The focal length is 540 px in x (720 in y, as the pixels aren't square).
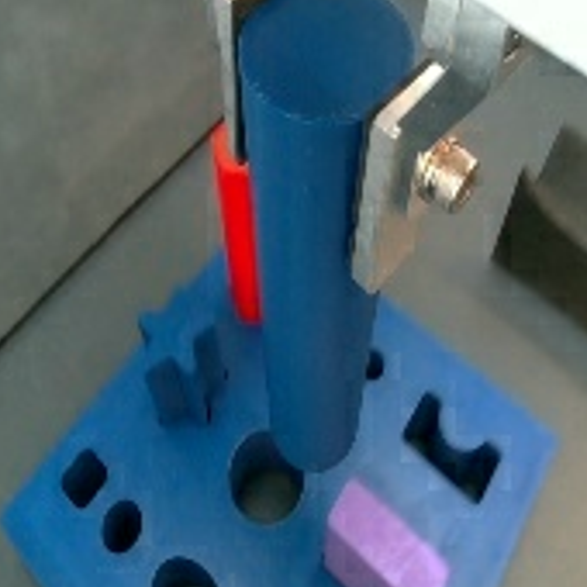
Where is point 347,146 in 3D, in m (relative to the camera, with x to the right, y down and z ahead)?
(0.012, -0.024, 0.120)

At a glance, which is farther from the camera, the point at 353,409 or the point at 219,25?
the point at 353,409

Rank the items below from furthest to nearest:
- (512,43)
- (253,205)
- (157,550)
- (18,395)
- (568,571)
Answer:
1. (18,395)
2. (568,571)
3. (157,550)
4. (253,205)
5. (512,43)

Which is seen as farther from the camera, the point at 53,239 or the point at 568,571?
the point at 53,239

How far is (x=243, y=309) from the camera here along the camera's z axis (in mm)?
344

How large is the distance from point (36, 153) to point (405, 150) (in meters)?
0.376

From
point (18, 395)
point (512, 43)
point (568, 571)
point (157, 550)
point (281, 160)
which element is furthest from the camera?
point (18, 395)

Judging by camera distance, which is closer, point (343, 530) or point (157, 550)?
point (343, 530)

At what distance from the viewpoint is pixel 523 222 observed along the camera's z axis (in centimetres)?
39.6

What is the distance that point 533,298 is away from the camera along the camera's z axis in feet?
1.373

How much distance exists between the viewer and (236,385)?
33.2 cm

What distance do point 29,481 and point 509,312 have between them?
34.1cm

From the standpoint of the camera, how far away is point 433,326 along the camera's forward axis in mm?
408

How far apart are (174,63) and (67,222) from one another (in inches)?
5.55

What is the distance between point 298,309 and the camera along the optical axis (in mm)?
161

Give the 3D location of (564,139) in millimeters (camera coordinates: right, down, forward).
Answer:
(224, -95, 450)

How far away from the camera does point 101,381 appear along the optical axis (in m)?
0.389

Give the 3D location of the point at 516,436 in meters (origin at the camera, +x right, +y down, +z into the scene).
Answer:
(0.129, 0.062, 0.315)

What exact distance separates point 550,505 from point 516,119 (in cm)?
27.9

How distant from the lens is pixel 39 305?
418 millimetres

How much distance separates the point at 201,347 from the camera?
29.6cm

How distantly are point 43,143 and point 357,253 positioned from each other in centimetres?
35.7

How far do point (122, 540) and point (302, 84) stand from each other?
27.0 cm
